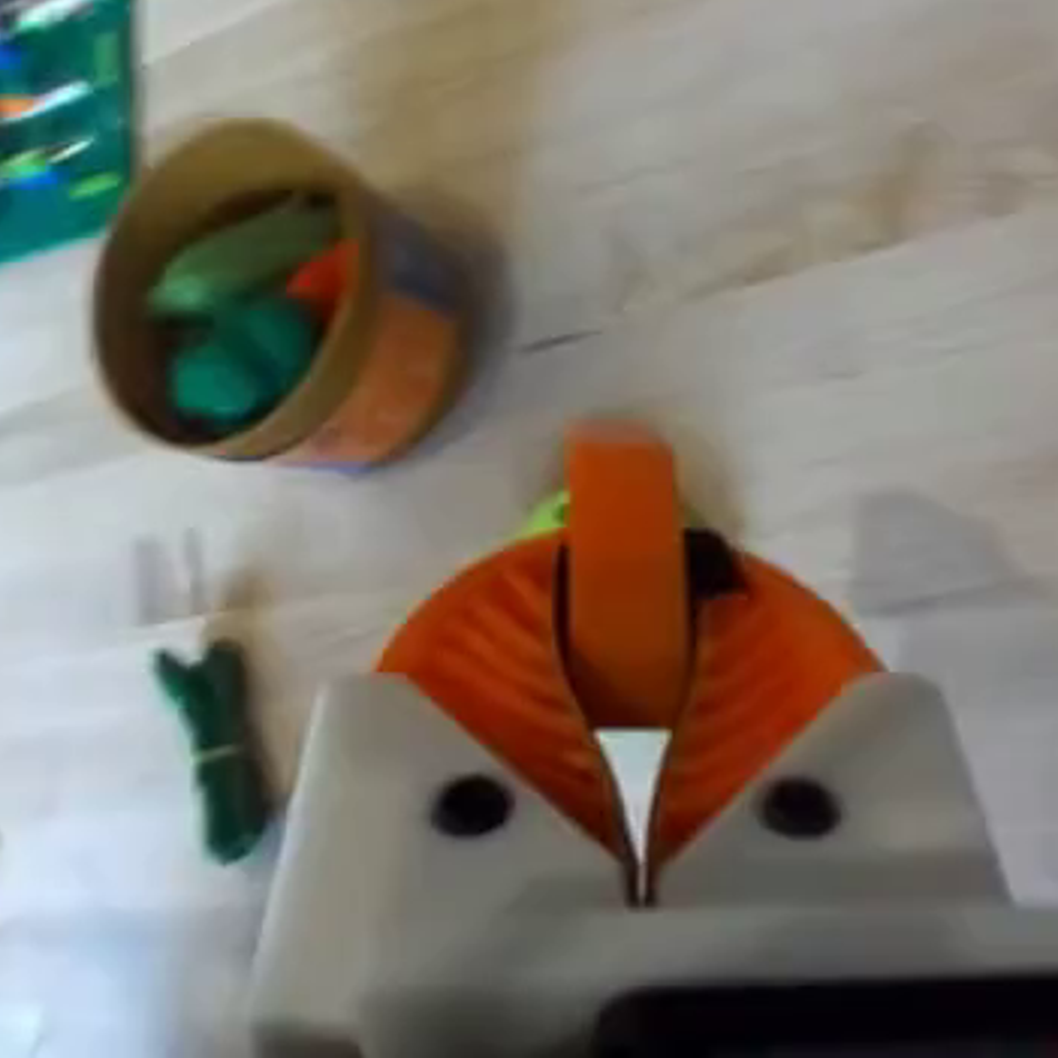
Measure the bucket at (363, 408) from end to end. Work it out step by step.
Actual size ≈ 14.9 cm
Opposite edges: (98, 278), (461, 308)
Apparent size = √((461 - 98)² + (308 - 278)²) = 364 px
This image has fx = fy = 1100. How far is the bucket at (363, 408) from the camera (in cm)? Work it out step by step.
Depth = focal length × actual size / apparent size = 1100 × 14.9 / 364 = 45.0 cm
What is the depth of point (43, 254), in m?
0.609
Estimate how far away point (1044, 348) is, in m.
0.393
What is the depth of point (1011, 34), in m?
0.420
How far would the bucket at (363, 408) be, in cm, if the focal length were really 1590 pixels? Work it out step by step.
Depth = focal length × actual size / apparent size = 1590 × 14.9 / 364 = 65.1 cm
